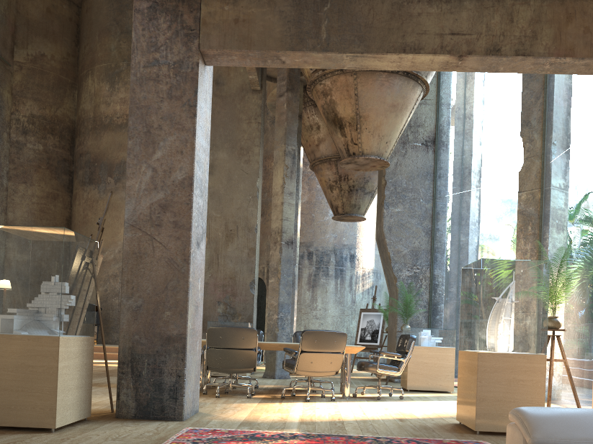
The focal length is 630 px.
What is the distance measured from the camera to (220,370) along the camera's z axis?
768 cm

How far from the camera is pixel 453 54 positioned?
5904mm

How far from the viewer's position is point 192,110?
19.3 feet

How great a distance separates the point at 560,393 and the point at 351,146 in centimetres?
1891

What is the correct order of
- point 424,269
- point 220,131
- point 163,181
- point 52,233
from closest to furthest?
point 163,181 → point 424,269 → point 220,131 → point 52,233

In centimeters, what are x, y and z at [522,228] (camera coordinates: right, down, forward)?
(353, 11, 1004)

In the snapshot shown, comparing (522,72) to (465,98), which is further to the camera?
(465,98)

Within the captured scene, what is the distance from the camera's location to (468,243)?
27.2 m

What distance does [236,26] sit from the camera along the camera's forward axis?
6015mm

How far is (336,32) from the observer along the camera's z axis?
598 cm

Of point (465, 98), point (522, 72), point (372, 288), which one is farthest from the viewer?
point (465, 98)

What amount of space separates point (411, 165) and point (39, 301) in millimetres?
20393

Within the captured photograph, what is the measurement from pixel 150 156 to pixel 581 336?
25113 mm

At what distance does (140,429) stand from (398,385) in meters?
6.95

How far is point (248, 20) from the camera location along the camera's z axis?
6.02 metres

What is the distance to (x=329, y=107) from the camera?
10.5 meters

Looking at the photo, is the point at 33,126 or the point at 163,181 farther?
the point at 33,126

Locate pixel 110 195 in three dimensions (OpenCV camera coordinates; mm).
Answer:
(-1767, -246, 6137)

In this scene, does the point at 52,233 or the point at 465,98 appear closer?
the point at 465,98

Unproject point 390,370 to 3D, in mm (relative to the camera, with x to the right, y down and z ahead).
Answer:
(1246, 1951, 8211)

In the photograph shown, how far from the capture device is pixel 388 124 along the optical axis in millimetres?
10294

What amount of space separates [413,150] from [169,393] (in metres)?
8.24

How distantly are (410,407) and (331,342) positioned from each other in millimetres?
1221
